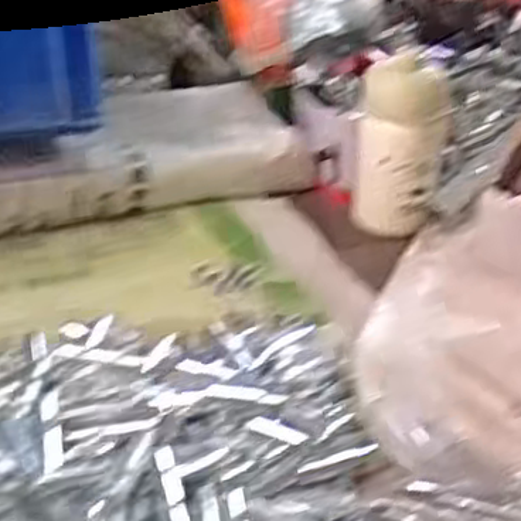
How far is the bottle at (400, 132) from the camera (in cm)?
79.0
